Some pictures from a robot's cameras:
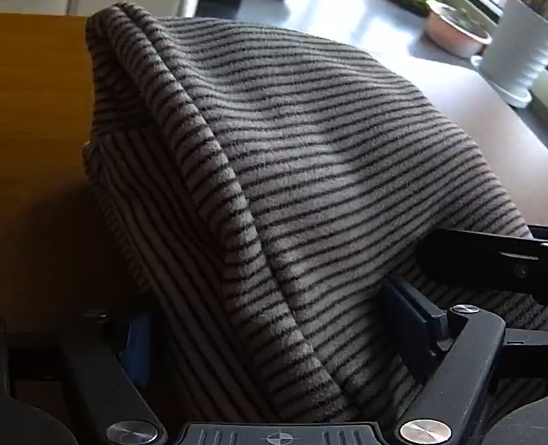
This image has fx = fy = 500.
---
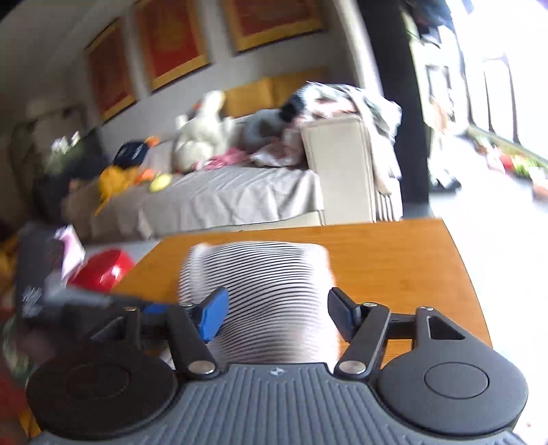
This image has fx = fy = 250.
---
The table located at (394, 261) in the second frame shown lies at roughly 13 inches from the camera.
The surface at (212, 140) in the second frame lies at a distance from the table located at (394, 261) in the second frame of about 63 inches.
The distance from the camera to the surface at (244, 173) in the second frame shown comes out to 50 inches.
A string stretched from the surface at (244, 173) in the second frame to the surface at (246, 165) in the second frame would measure 6 inches.
